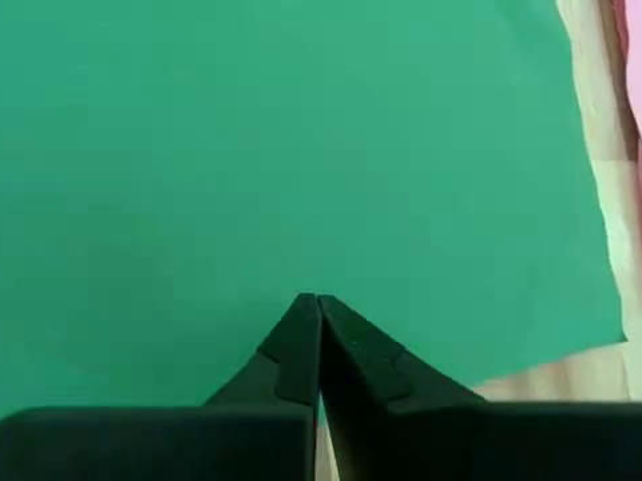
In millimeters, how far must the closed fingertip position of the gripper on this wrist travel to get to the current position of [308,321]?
23

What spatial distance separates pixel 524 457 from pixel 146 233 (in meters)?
0.106

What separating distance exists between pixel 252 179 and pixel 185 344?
0.053 m

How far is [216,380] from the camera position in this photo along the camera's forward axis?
0.397 feet

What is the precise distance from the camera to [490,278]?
0.167 m

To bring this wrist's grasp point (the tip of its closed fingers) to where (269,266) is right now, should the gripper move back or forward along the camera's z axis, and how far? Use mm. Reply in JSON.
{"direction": "forward", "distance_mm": 22}

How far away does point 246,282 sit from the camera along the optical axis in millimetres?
128

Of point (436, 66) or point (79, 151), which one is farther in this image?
point (436, 66)

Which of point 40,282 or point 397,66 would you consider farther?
point 397,66

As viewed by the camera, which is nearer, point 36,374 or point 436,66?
point 36,374

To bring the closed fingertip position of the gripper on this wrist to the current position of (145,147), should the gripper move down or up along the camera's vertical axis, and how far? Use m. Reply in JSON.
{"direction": "up", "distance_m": 0.046}

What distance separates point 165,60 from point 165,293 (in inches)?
2.73

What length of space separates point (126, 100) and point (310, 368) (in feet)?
0.316

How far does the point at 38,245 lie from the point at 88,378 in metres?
0.037

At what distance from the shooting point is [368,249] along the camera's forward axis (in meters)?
0.147

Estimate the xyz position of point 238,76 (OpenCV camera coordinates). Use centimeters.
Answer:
(-2.6, -5.2, 13.6)

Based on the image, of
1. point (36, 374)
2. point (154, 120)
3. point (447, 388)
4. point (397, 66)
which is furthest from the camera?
point (397, 66)

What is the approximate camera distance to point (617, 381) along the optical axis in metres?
0.187

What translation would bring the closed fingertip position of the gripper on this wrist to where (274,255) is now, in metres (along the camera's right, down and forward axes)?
(-0.014, -0.015, 0.023)

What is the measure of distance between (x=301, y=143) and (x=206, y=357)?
73mm

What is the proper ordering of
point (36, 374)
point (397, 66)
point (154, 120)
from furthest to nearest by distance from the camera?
point (397, 66)
point (154, 120)
point (36, 374)

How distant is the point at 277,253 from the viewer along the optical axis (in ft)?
0.437

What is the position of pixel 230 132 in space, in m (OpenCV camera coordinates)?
(-0.028, -0.033, 0.132)

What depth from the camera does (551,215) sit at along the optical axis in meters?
0.184

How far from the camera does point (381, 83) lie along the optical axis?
6.21 inches

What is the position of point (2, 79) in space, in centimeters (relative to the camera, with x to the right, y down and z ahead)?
(-8.5, -4.3, 10.7)

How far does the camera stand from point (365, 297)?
144 millimetres
